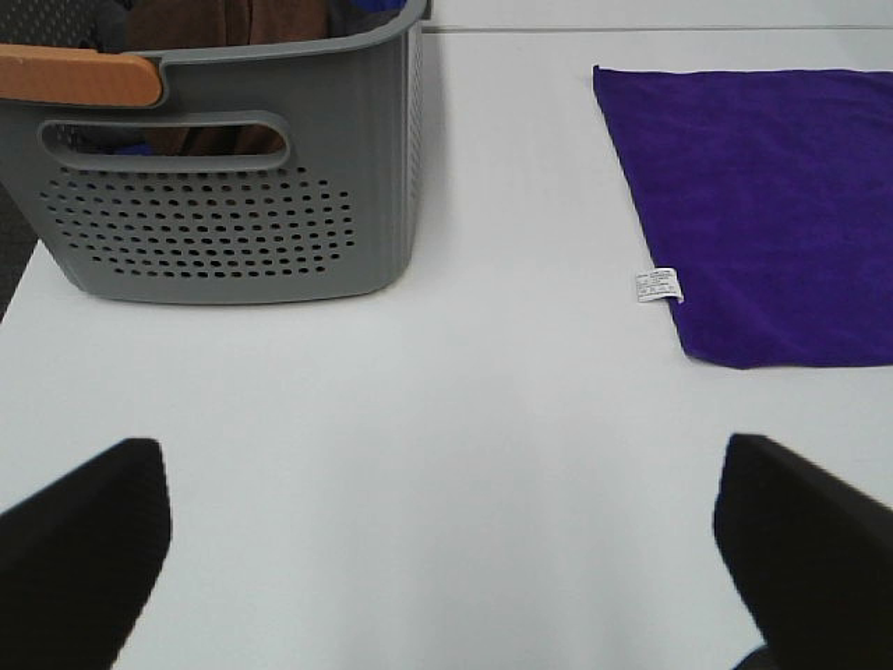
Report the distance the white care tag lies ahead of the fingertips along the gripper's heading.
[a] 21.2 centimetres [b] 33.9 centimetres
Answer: b
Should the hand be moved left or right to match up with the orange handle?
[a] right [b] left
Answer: b
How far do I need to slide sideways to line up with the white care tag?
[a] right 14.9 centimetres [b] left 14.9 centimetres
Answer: a
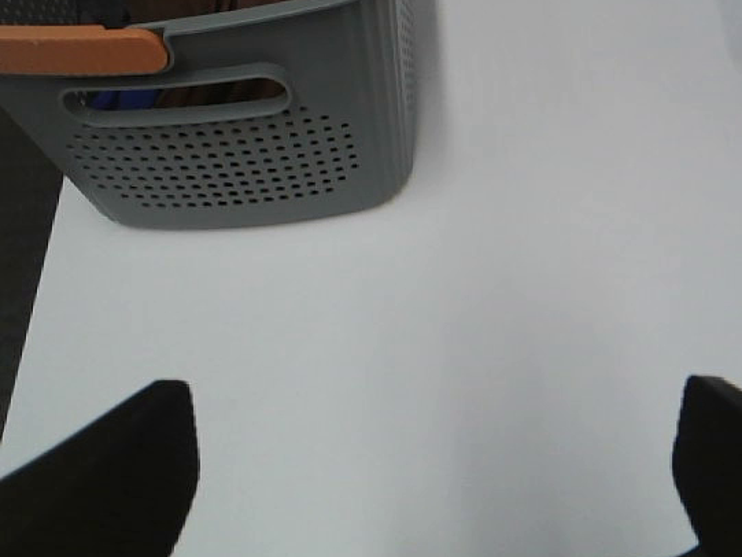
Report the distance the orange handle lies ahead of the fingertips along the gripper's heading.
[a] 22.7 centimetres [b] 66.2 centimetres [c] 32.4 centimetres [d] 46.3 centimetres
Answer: a
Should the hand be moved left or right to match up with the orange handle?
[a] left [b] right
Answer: a
